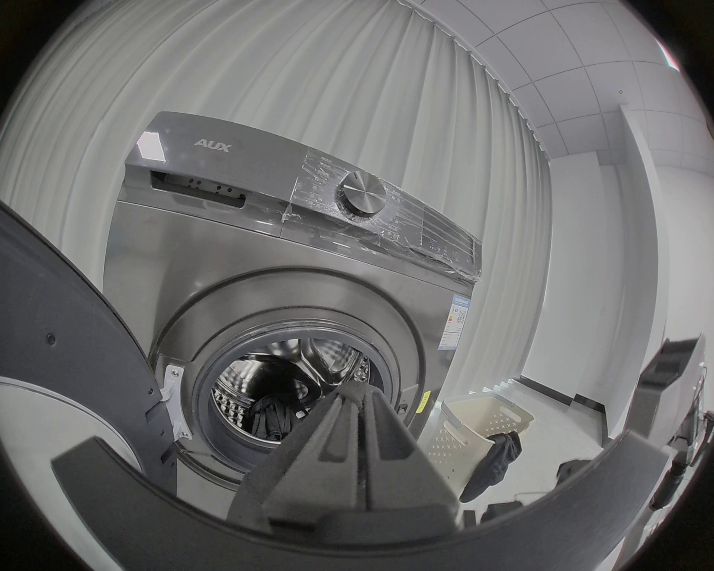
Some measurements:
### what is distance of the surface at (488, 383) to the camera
132.5 cm

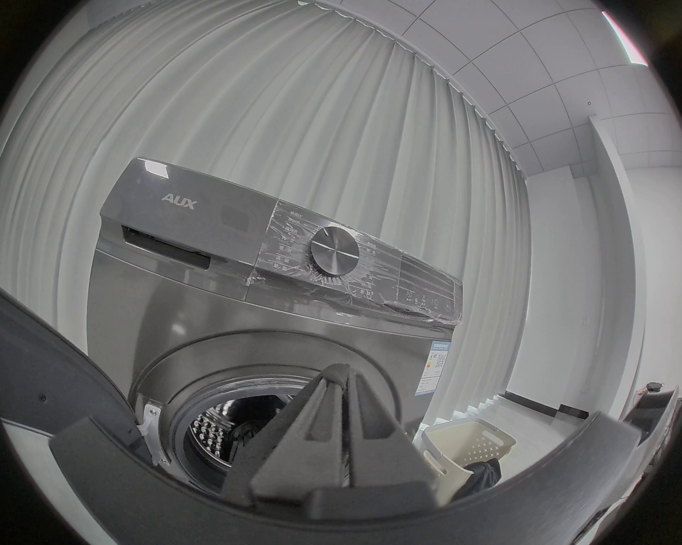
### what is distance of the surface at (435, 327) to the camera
29.8 cm

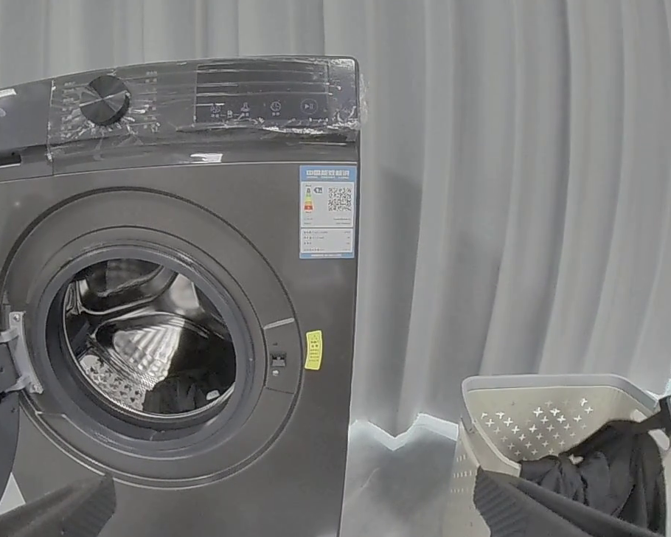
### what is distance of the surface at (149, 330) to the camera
75.0 cm

